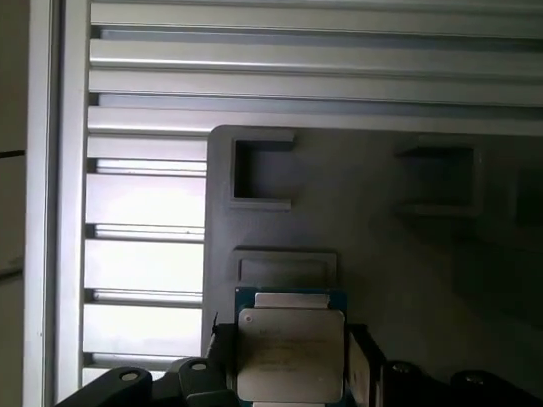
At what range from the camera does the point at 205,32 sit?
0.237 meters

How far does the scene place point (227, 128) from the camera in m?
0.231

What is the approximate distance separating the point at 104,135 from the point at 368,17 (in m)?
0.172

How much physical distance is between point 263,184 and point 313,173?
0.097 ft

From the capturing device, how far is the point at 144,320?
235 mm

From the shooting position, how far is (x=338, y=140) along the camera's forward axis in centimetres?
23.1

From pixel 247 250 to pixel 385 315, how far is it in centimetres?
9.0

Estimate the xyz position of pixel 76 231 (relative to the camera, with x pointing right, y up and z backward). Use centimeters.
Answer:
(-11.8, -1.7, -23.4)

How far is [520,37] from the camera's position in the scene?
23.9 centimetres

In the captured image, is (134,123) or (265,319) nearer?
(265,319)

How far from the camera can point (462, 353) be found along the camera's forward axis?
0.760ft

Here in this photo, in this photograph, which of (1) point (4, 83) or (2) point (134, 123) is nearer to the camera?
(2) point (134, 123)

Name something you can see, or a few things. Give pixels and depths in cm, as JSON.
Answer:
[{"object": "grey plastic fixture plate", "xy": [419, 274], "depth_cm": 23.1}, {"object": "cpu", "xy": [291, 357], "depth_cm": 15.4}]

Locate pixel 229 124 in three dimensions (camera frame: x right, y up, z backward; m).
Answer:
(-0.025, 0.046, -0.235)

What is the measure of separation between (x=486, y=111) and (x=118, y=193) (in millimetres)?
225

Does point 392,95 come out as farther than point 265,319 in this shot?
Yes

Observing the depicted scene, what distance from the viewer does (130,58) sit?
235 millimetres

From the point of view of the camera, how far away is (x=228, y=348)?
0.141 meters
